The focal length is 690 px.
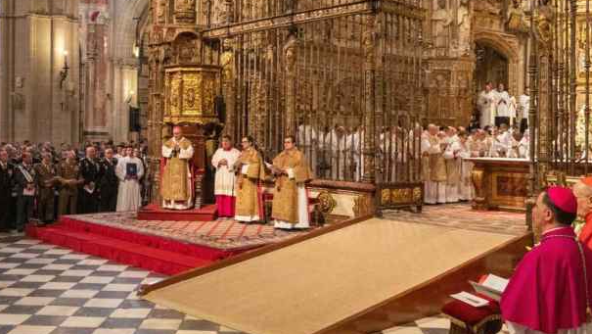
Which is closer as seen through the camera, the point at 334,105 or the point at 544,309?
the point at 544,309

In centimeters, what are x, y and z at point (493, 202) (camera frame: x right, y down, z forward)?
(311, 54, 1145)

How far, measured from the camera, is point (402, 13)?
10.0 meters

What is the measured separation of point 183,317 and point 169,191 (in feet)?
16.7

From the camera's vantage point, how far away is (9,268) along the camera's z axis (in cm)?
909

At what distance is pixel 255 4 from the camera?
12.1m

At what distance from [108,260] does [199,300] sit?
3.19 meters

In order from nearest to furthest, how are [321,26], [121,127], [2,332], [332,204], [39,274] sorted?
1. [2,332]
2. [39,274]
3. [332,204]
4. [321,26]
5. [121,127]

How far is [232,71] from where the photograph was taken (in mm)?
12500

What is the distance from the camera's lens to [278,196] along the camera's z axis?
1031 cm

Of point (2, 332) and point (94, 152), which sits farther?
point (94, 152)

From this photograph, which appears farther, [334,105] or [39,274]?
[334,105]

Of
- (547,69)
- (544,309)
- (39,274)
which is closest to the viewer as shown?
(544,309)

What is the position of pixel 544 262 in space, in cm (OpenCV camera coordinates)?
(122, 47, 360)

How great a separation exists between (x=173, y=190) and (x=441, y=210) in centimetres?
442

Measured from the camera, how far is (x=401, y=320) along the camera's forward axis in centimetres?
687

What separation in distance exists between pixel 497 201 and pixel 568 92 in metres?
4.09

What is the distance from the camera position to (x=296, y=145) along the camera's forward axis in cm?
1036

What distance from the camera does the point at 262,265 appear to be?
8.00 m

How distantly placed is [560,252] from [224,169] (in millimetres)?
8234

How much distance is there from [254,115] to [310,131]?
103 centimetres

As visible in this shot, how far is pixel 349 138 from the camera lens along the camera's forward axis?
14.9 m

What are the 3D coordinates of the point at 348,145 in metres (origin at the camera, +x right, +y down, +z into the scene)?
(1.07, -0.45, 14.41)
